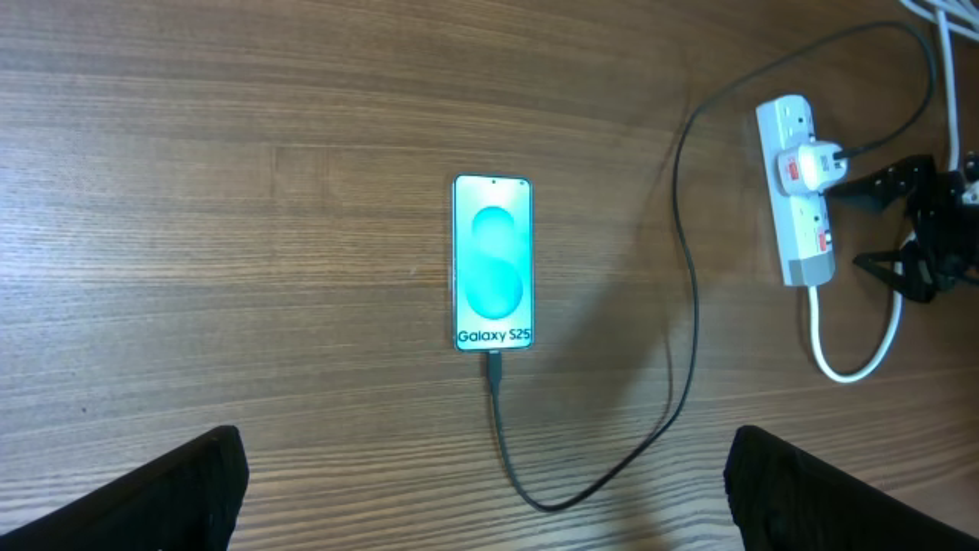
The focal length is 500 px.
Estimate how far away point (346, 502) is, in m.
0.376
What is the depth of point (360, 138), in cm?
39.0
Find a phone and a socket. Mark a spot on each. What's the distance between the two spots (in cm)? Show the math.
Phone: pixel (491, 198), depth: about 41.9 cm
Socket: pixel (787, 129), depth: about 52.4 cm
Difference across the image: about 32.8 cm
Depth difference = 52.4 - 41.9 = 10.5 cm
Distance = sqrt(difference across the image^2 + depth difference^2) = sqrt(32.8^2 + 10.5^2) = 34.4 cm
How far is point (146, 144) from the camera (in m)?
0.338
